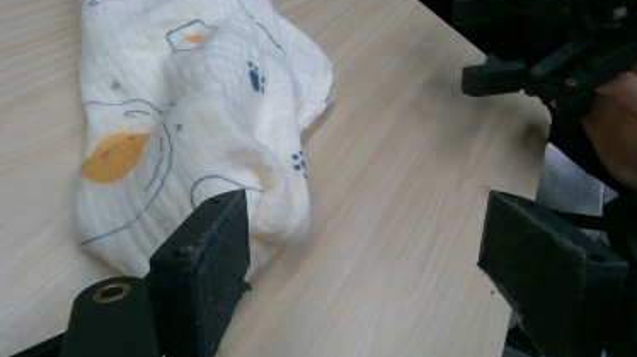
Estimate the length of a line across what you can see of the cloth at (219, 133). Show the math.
Physical size ≈ 10.6 cm
Endpoints: (86, 130), (300, 135)
Size in the image = √((300 − 86)² + (135 − 130)²) = 214 px
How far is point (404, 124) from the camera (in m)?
0.290
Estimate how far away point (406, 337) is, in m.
0.203
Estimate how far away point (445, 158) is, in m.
0.289
